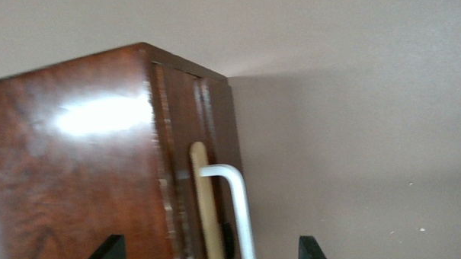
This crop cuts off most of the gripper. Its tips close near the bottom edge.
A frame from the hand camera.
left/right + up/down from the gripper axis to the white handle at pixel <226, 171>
Right 0.3 inches and up 1.3 inches

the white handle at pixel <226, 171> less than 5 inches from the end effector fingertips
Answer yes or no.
Yes

